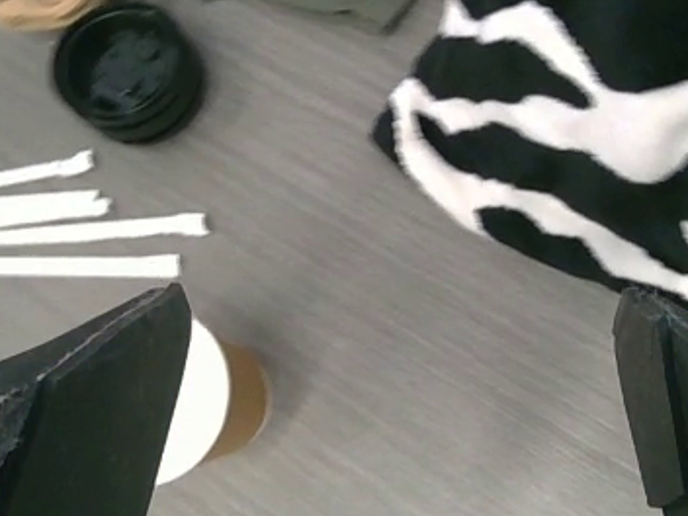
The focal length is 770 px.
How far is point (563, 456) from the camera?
1.393 ft

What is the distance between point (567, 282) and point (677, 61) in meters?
0.170

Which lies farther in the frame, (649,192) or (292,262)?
(292,262)

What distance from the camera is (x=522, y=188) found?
42.5 centimetres

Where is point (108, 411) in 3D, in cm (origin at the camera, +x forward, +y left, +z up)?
(11.8, 3.5, -2.3)

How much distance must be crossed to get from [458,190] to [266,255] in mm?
132

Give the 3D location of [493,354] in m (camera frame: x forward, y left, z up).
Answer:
(0.447, -0.088, -0.057)

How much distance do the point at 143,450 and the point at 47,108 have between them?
0.504 metres

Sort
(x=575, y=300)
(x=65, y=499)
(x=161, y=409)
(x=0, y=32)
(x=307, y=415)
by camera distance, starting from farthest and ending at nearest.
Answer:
(x=0, y=32) → (x=307, y=415) → (x=575, y=300) → (x=161, y=409) → (x=65, y=499)

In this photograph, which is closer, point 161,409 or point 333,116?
point 161,409

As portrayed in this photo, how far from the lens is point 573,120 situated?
0.361 m

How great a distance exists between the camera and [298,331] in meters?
0.486

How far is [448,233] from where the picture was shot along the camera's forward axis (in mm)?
471

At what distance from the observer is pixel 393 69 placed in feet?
1.655

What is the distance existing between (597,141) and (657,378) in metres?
0.250

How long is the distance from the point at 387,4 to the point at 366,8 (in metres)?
0.014

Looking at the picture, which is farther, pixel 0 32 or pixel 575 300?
pixel 0 32

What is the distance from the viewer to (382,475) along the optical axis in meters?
0.453

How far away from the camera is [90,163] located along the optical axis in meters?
0.556

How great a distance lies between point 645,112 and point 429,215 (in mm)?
178

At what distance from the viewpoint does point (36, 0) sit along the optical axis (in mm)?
533

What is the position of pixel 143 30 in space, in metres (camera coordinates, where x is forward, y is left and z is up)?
(0.526, 0.136, 0.155)

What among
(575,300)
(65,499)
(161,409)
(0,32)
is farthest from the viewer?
(0,32)
